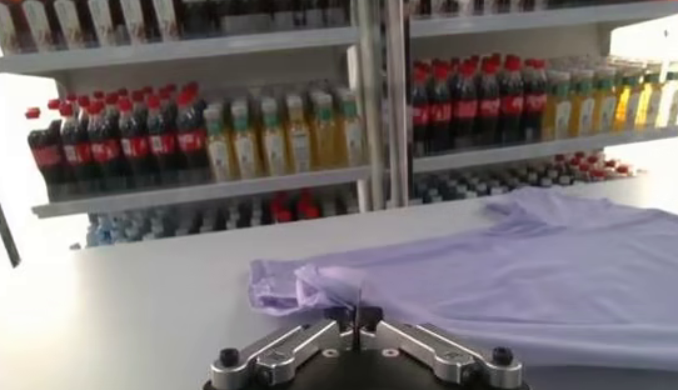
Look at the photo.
Input: From the camera, how far is the surface at (123, 356)? Tell me briefly.
Output: 346 millimeters or so.
Input: Looking at this photo, what's the depth of the surface at (51, 368)? Tell me briefly.
Output: About 337 millimeters.
Input: The surface at (160, 149) from the surface at (51, 368), distance? Tell me briefly.
Output: Straight line: 790 millimeters.
Input: Less than 2300 millimeters from the camera: is that where the surface at (160, 149) is? (yes/no)
Output: yes
